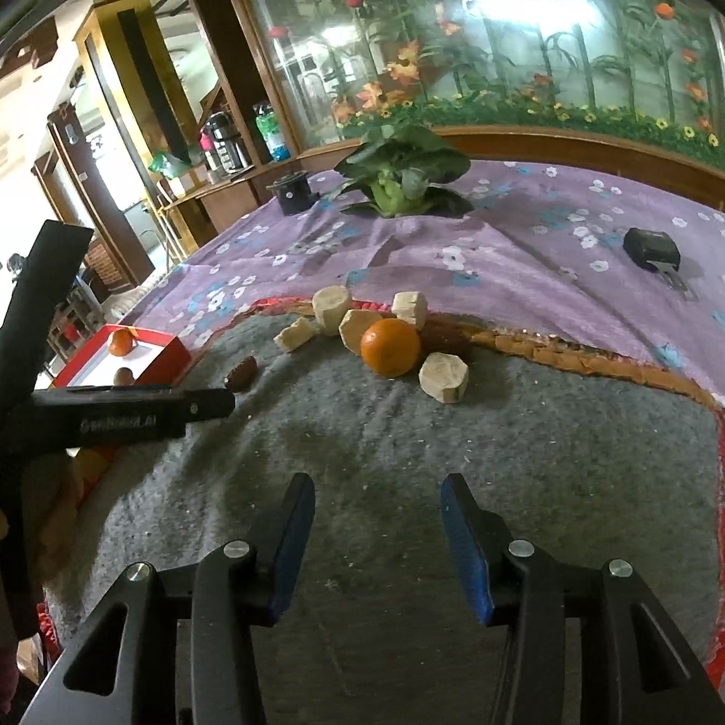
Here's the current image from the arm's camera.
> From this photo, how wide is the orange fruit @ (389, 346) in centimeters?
3.4
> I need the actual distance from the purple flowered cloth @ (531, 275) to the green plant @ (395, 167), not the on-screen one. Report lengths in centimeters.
20.8
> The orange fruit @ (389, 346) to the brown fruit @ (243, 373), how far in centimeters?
10.9
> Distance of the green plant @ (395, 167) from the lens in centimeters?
31.5
